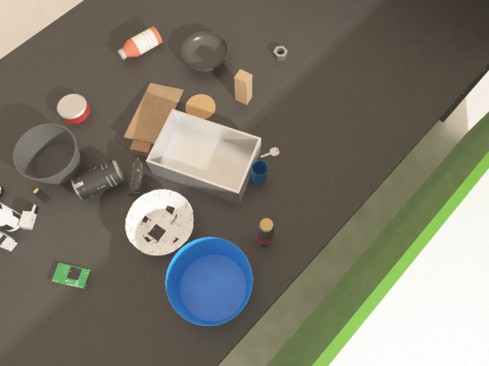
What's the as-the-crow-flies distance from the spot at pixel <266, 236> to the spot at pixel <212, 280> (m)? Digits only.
0.186

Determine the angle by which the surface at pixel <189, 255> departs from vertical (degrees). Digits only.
8

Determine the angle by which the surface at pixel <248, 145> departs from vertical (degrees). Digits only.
1

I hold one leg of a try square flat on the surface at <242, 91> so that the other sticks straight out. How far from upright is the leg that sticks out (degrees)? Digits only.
90

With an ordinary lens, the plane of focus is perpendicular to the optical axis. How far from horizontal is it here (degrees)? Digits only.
21

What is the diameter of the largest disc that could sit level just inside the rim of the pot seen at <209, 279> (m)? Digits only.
0.192

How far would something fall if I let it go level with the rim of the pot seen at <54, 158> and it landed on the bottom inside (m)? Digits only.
0.079

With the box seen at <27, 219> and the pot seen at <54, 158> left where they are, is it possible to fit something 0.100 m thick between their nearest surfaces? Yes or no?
No

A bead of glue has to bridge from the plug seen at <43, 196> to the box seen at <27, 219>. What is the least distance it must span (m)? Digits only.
0.017

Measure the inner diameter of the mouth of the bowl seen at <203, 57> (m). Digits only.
0.141

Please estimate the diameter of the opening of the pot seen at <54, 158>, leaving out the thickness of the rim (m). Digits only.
0.158

